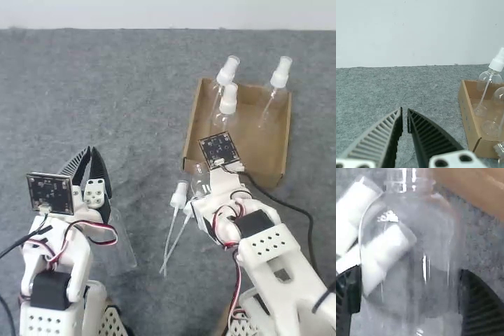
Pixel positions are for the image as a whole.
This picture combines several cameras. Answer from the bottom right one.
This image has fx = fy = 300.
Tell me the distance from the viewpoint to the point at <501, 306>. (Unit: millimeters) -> 111 millimeters.
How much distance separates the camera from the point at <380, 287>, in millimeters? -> 130 millimeters.
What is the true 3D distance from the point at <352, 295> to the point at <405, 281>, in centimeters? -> 2.3 centimeters.
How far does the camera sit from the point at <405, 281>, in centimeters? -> 12.8 centimeters.
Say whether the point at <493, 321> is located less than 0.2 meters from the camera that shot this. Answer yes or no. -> Yes.
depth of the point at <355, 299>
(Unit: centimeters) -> 12.2 centimeters.
